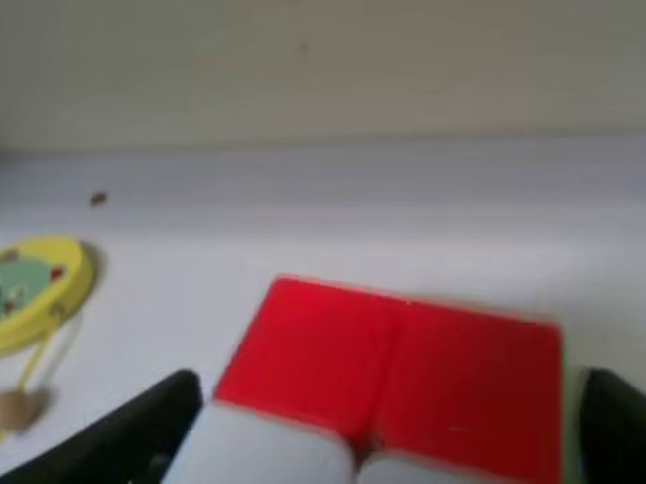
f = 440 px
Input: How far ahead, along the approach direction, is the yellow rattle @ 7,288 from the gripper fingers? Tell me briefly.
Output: Roughly 6.1 cm ahead of the tips.
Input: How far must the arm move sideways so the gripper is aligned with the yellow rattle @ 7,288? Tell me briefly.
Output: 13.4 cm to the left.
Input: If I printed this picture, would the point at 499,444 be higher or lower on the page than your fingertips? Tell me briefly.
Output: The point at 499,444 is lower in the picture.
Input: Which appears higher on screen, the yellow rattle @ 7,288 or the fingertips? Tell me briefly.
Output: The yellow rattle @ 7,288 is higher in the image.
